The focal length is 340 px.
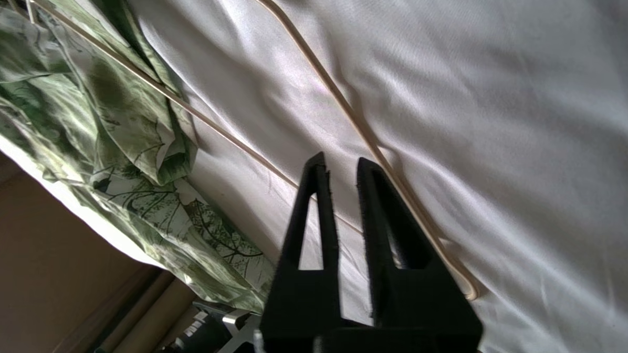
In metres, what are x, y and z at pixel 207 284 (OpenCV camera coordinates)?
(-0.134, 0.135, 0.421)

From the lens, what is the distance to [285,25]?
0.142 meters

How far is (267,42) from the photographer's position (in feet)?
0.505

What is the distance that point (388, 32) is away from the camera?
0.122 meters

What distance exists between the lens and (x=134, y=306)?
57.83 inches

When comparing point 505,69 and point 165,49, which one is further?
point 165,49

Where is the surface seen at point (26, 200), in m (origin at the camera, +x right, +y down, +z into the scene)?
(-1.153, 0.097, 1.348)

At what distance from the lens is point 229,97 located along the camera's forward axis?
0.637 feet

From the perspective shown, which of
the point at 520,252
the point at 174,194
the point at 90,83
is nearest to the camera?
the point at 520,252

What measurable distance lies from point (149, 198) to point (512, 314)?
30.9 cm

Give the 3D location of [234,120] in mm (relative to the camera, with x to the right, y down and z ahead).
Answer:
(-48, -34, 205)

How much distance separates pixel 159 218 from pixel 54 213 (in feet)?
4.708

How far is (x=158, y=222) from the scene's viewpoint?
0.318m

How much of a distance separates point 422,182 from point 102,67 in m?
0.244

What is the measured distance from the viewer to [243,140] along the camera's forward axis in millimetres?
215

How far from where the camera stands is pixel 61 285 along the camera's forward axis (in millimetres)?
1361

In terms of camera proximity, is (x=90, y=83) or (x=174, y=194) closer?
(x=90, y=83)

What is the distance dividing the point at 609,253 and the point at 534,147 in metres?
0.066

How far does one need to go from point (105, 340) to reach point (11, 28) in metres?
1.488

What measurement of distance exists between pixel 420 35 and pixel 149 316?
168.6 centimetres

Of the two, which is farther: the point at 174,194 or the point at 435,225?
the point at 174,194

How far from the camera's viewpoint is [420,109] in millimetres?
135

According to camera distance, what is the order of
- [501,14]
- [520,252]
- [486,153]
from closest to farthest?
[501,14] → [486,153] → [520,252]
